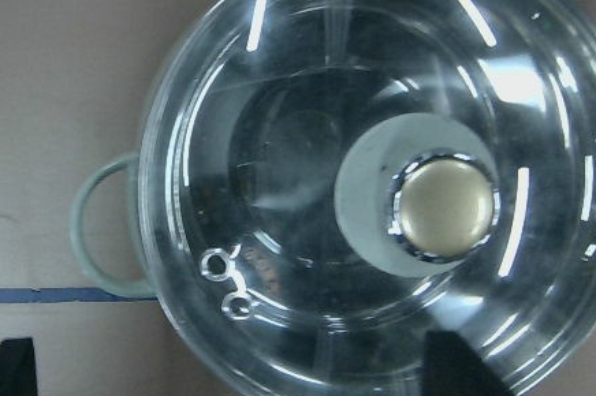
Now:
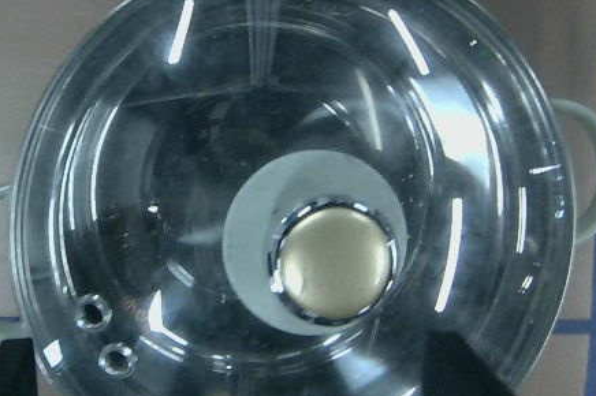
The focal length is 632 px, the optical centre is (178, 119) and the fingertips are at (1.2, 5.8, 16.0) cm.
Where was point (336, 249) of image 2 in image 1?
[446, 195]
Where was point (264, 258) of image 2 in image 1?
[378, 208]
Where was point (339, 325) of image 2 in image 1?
[451, 262]
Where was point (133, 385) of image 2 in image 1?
[245, 335]
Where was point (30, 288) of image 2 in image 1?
[155, 245]
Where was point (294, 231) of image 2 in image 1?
[407, 182]
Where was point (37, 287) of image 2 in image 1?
[160, 244]
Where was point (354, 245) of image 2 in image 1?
[462, 190]
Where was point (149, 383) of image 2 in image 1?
[257, 333]
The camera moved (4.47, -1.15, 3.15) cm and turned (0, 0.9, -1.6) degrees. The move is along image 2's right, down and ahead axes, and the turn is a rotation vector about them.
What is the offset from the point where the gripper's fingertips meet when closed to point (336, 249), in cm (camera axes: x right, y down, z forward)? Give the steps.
Same point in image 1: (446, 195)
Lens distortion: small
With the camera's turn undone = (446, 195) rotated by (0, -0.9, 1.6) degrees = (432, 202)
Disparity in x = 432 - 336 = 96 px
Pixels from centre = 432 - 178 = 254 px
Depth = (focal length * move right - pixels from centre * move ahead) / disparity = (632 * 4.47 - 254 * 3.15) / 96 = (2825.04 - 800.1) / 96 = 2024.94 / 96 = 21.1 cm
Right of the camera = (x - centre x) * depth / focal length = (336 - 178) * 21.1 / 632 = 5.3 cm
Down from the camera = (y - centre y) * depth / focal length = (249 - 119) * 21.1 / 632 = 4.3 cm
From the fingertips = (right, down, depth) - fingertips = (5.3, 4.3, 21.1) - (1.2, 5.8, 16.0) = (4.1, -1.5, 5.1) cm
Between the fingers? no
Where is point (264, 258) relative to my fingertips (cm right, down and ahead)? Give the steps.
Same point in image 1: (378, 208)
Lens distortion: small
With the camera's turn undone = (378, 208) rotated by (0, -0.9, 1.6) degrees = (365, 213)
Disparity in x = 365 - 264 = 101 px
Pixels from centre = 365 - 178 = 187 px
Depth = (focal length * move right - pixels from centre * move ahead) / disparity = (632 * 4.47 - 187 * 3.15) / 101 = (2825.04 - 589.05) / 101 = 2235.99 / 101 = 22.1 cm
Right of the camera = (x - centre x) * depth / focal length = (264 - 178) * 22.1 / 632 = 3.0 cm
Down from the camera = (y - centre y) * depth / focal length = (258 - 119) * 22.1 / 632 = 4.9 cm
From the fingertips = (right, down, depth) - fingertips = (3.0, 4.9, 22.1) - (1.2, 5.8, 16.0) = (1.8, -0.9, 6.1) cm
Between the fingers? no
